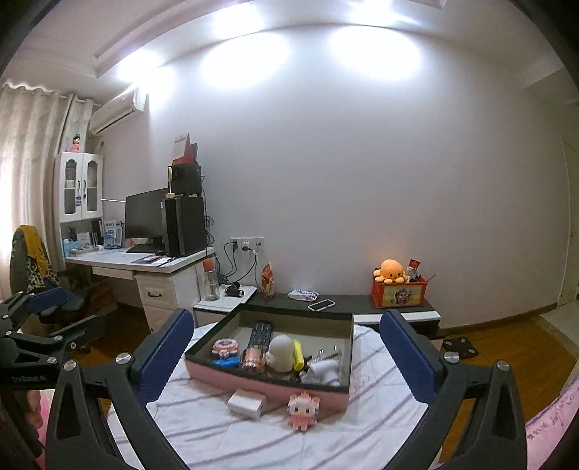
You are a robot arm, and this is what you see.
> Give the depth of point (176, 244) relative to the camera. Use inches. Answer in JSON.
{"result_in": 48.3}
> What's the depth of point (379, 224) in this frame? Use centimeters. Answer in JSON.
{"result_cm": 131.1}
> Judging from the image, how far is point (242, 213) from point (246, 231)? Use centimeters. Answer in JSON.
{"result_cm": 12.7}
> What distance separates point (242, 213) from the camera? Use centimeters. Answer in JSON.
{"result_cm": 146.1}
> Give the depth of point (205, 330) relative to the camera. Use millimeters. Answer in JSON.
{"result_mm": 495}
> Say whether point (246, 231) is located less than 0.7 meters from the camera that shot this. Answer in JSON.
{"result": false}
